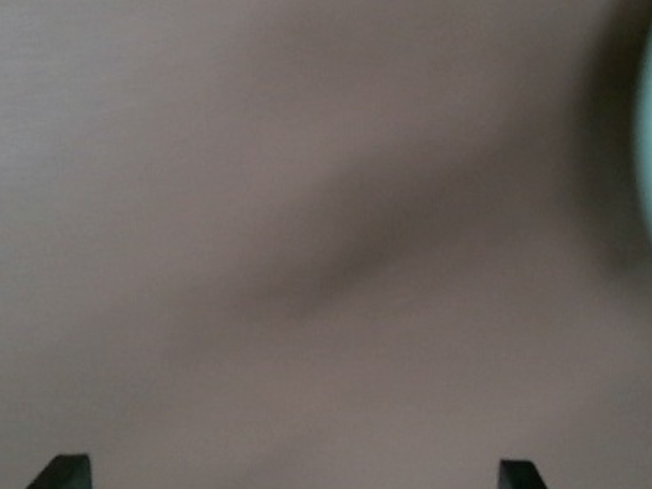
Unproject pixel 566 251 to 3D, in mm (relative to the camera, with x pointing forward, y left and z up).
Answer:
(250, -88, -3)

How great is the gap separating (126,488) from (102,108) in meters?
0.145

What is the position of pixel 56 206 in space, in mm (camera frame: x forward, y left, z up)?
(235, 91, 13)

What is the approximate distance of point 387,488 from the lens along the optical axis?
277 mm

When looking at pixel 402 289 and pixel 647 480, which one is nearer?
pixel 402 289

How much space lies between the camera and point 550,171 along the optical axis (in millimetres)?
240

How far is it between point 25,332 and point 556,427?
0.203 m

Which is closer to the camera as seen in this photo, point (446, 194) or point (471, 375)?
point (446, 194)

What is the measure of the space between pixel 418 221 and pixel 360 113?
0.043m

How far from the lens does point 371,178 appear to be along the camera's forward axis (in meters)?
0.238

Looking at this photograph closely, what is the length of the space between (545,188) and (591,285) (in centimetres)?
4.3

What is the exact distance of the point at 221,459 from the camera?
268 millimetres

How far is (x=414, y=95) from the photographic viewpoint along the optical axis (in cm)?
23.0

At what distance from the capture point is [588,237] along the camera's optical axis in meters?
0.248

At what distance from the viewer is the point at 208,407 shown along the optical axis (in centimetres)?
26.1

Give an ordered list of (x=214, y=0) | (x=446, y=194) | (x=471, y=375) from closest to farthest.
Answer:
(x=214, y=0)
(x=446, y=194)
(x=471, y=375)

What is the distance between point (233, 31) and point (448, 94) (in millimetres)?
73

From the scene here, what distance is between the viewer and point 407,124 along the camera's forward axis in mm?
233

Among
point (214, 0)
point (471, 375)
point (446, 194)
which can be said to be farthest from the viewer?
point (471, 375)

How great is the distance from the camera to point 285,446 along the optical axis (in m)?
0.269

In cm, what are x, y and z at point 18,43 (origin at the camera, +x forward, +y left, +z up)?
(21.8, 9.7, 6.3)

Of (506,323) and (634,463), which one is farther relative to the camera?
(634,463)

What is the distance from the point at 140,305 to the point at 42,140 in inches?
2.56
